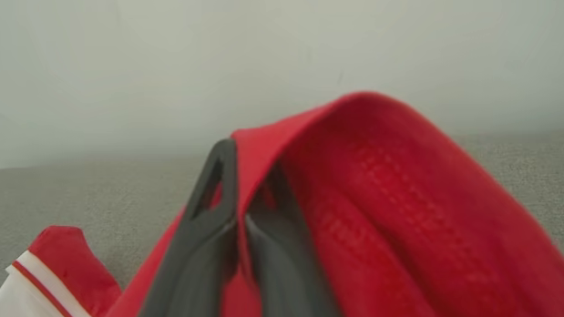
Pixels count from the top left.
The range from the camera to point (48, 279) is 27.3 cm.
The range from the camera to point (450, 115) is 52.2 cm.
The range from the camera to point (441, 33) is 46.3 cm.
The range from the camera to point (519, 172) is 33.1 cm.
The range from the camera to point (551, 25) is 43.7 cm.
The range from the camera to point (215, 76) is 55.2 cm.
